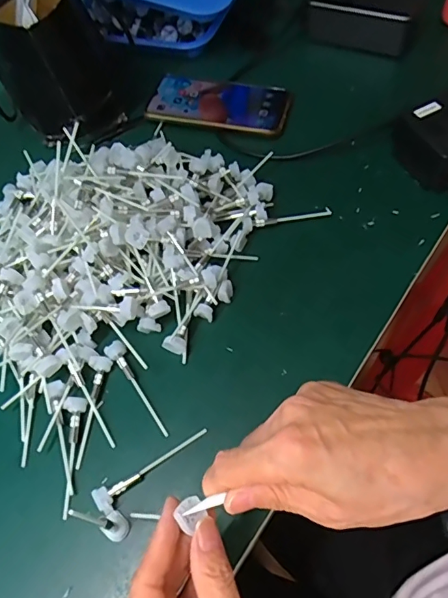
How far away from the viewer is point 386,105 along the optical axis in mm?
511

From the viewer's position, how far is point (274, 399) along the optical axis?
0.374m

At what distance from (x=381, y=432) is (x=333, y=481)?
1.36 inches

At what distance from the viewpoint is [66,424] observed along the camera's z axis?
372 millimetres

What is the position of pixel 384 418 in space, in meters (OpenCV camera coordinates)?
(0.081, 0.061, 0.237)

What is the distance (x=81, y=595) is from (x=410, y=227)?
40.7 cm

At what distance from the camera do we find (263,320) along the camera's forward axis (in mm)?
412

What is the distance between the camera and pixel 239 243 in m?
0.452

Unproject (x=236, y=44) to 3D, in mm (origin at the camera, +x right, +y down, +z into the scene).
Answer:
(16, -342, 627)

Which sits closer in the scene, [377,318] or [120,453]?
[120,453]

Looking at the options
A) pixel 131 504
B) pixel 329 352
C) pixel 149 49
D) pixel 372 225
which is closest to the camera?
pixel 131 504

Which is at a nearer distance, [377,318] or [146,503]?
[146,503]

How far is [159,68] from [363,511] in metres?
0.599

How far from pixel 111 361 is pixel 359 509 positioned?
0.787ft

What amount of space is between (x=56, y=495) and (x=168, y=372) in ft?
0.410

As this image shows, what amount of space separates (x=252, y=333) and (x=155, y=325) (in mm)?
85

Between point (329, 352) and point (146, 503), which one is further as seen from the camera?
point (329, 352)

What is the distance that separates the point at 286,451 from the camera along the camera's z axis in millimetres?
223

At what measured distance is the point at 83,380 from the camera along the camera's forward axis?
0.383 meters

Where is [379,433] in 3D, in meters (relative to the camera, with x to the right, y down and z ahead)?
(0.076, 0.066, 0.229)

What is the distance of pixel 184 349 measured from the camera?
0.394 metres

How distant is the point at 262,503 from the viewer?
0.817 feet

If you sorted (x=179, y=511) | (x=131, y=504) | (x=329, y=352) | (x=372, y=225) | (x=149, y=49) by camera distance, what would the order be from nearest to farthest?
1. (x=179, y=511)
2. (x=131, y=504)
3. (x=329, y=352)
4. (x=372, y=225)
5. (x=149, y=49)
